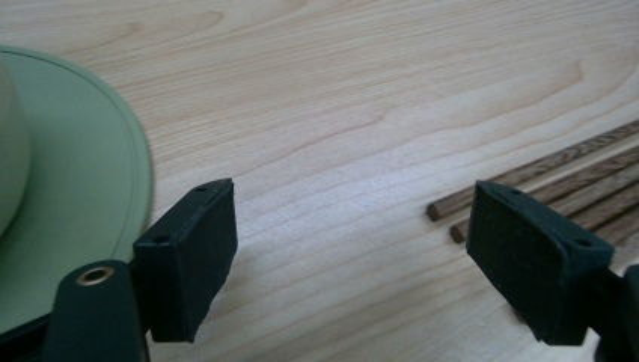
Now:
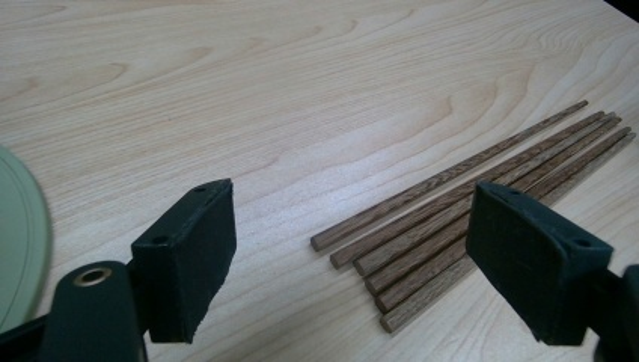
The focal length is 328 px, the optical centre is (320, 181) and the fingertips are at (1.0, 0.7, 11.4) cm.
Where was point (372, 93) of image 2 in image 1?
[485, 53]
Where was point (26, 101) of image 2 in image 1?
[128, 45]
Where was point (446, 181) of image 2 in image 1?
[586, 154]
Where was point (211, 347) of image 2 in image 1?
[319, 316]
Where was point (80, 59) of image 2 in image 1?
[178, 6]
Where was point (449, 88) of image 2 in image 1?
[577, 51]
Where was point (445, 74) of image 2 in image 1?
[570, 36]
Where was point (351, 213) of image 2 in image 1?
[471, 182]
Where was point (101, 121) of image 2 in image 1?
[199, 67]
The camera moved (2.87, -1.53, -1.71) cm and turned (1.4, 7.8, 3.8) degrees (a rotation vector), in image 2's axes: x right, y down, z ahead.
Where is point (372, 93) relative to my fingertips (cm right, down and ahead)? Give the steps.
Same point in image 1: (485, 53)
Lens distortion: small
Without the rotation = (485, 53) rotated by (-1.4, -7.8, -3.8) degrees = (423, 60)
Disparity in x = 423 − 372 = 51 px
Pixels from centre = 423 − 320 = 103 px
Depth = (focal length × move right − pixels from centre × move ahead) ÷ disparity = (328 × 2.87 − 103 × (-1.71)) ÷ 51 = (941.36 − (-176.13)) ÷ 51 = 1117.49 ÷ 51 = 21.9 cm
Right of the camera = (x − centre x) × depth ÷ focal length = (372 − 320) × 21.9 ÷ 328 = 3.5 cm
Down from the camera = (y − centre y) × depth ÷ focal length = (93 − 181) × 21.9 ÷ 328 = -5.9 cm
Offset = (right, down, depth) − fingertips = (3.5, -5.9, 21.9) − (1.0, 0.7, 11.4) = (2.5, -6.6, 10.5) cm
Between the fingers? no
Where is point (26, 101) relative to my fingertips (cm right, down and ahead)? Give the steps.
Same point in image 1: (128, 45)
Lens distortion: small
Without the rotation = (128, 45) rotated by (-1.4, -7.8, -3.8) degrees = (55, 57)
Disparity in y = 57 − 101 = -44 px
Pixels from centre = 57 − 181 = -124 px
Depth = (focal length × move down − pixels from centre × move ahead) ÷ disparity = (328 × (-1.53) − (-124) × (-1.71)) ÷ (-44) = (-501.84 − 212.04) ÷ (-44) = -713.88 ÷ (-44) = 16.2 cm
Right of the camera ≈ -14.7 cm
Down from the camera ≈ -4.0 cm
Offset = (right, down, depth) − fingertips = (-14.7, -4.0, 16.2) − (1.0, 0.7, 11.4) = (-15.7, -4.7, 4.8) cm
Between the fingers? no
